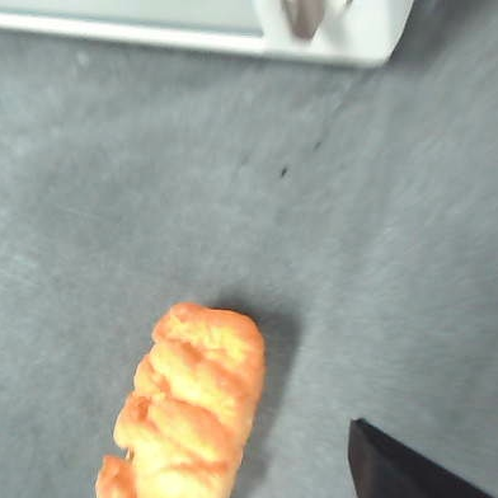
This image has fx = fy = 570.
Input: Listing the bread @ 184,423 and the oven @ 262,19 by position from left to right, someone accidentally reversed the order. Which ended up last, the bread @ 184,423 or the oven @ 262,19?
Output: The bread
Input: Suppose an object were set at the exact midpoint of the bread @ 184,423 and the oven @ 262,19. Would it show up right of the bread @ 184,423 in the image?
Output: Yes
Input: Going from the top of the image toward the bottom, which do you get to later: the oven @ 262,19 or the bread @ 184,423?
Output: The bread
